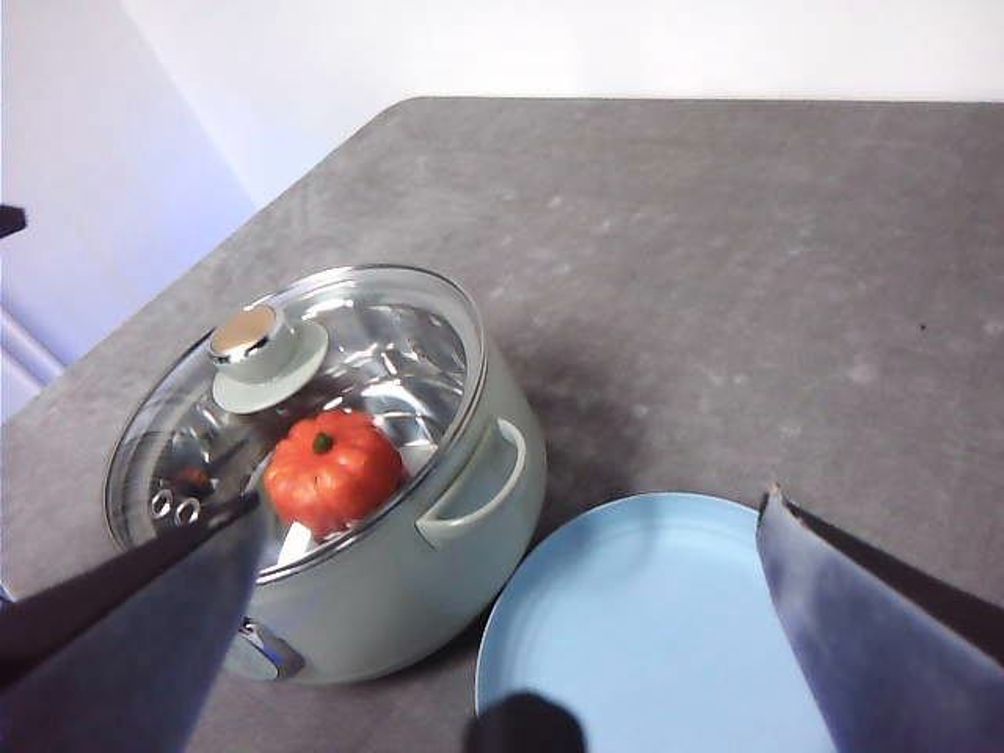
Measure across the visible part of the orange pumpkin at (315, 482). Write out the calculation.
Real size: about 7.8 cm
Edge pixels: (277, 513), (382, 430)
Apparent size = sqrt((382 - 277)^2 + (513 - 430)^2) = 134 px
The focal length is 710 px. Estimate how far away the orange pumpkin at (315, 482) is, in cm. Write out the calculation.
Depth = focal length * real size / apparent size = 710 * 7.8 / 134 = 41.3 cm
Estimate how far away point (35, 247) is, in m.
1.318
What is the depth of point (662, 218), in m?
0.654
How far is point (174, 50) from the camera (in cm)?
137.0
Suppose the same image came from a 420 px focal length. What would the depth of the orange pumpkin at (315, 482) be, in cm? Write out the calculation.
Depth = focal length * real size / apparent size = 420 * 7.8 / 134 = 24.4 cm
